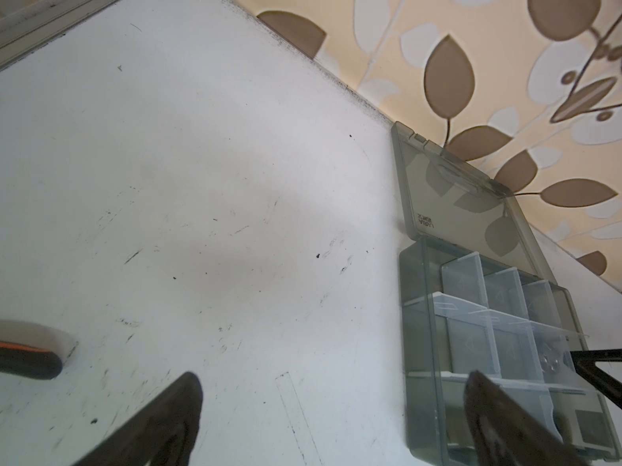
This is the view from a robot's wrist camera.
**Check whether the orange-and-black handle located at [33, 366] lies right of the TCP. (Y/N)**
N

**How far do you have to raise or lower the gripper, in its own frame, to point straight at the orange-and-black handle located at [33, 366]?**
down by 0.037 meters

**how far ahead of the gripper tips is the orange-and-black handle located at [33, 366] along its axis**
0.037 meters

